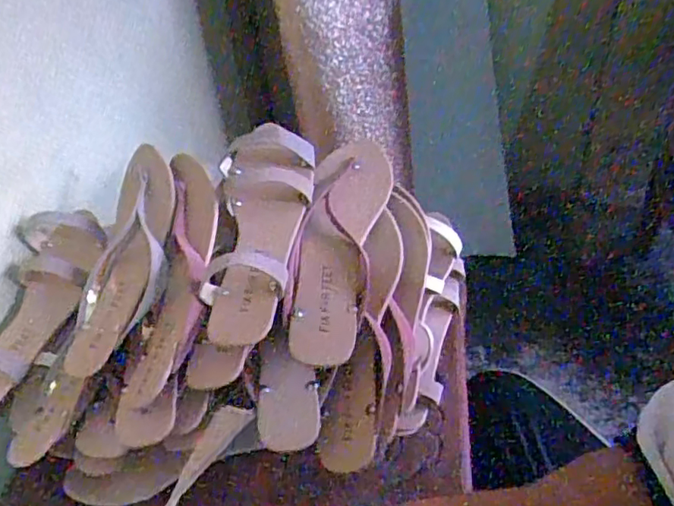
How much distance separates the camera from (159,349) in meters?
0.47

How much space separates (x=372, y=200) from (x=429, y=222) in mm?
72

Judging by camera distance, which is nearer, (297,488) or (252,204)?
(297,488)

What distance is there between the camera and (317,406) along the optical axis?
480 mm

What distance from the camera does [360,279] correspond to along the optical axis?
506 millimetres

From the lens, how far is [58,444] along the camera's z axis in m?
0.48

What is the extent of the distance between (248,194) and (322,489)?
26.4cm

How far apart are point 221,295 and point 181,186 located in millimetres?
129

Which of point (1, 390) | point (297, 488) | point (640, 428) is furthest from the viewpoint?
point (1, 390)

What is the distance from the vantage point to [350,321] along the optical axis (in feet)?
1.59

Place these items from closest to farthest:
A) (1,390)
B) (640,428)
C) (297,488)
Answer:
1. (640,428)
2. (297,488)
3. (1,390)

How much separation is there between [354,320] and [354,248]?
0.07 m

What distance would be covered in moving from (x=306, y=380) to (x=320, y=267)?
97 millimetres

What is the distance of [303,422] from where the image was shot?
1.559ft

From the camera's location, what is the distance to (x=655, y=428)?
389 millimetres

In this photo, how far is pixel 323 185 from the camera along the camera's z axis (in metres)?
0.53

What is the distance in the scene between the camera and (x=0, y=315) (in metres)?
0.57

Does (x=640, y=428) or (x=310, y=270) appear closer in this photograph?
(x=640, y=428)

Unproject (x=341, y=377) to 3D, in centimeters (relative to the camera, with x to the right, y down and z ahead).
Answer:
(0.4, 10.6, 48.5)

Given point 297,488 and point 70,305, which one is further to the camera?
point 70,305

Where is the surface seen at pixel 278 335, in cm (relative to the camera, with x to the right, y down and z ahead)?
(-4.8, 6.8, 47.6)

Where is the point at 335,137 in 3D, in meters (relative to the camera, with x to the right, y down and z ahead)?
(-0.002, -0.123, 0.611)

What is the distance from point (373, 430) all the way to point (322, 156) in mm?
259
